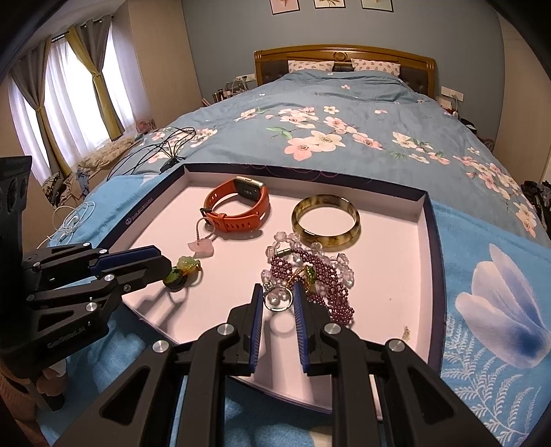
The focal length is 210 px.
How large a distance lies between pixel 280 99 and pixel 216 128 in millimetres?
307

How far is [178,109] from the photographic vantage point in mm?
2080

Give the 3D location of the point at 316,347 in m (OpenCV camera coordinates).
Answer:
(0.015, 0.042, 0.073)

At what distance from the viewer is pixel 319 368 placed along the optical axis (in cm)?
6.7

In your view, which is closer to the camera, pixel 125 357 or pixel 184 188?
pixel 125 357

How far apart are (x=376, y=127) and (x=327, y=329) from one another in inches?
29.87

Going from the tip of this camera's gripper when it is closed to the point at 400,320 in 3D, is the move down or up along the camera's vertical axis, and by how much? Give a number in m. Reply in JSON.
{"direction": "down", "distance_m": 0.020}

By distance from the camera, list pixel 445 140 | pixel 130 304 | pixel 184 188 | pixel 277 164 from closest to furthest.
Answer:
pixel 130 304 < pixel 184 188 < pixel 277 164 < pixel 445 140

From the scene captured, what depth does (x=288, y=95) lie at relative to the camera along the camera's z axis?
819 millimetres

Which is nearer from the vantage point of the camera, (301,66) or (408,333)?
(408,333)

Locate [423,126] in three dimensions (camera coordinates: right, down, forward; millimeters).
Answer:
(625, -479, 644)

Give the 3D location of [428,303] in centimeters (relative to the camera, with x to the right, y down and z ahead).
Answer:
(10.3, 4.4, 11.2)

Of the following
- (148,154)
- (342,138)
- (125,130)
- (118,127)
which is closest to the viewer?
(342,138)

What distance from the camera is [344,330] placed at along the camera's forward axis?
0.08m

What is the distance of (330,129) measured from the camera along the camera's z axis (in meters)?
0.51

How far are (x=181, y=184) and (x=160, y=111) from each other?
248.5cm

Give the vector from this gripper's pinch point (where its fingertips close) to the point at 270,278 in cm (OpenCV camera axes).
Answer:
(-0.5, -0.7, 2.5)

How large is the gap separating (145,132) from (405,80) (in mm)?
2773

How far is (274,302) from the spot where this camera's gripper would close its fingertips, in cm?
1.4

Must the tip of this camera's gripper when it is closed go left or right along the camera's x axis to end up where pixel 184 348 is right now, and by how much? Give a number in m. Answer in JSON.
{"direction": "left", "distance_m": 0.039}

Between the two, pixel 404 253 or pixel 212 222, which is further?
pixel 212 222

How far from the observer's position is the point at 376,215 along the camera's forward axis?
0.19m

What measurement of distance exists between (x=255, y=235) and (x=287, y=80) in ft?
5.80

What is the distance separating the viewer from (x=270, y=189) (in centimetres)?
22.9

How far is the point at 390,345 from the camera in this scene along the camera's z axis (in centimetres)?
6.4

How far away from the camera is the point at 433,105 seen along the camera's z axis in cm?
93.6

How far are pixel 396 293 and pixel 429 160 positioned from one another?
496mm
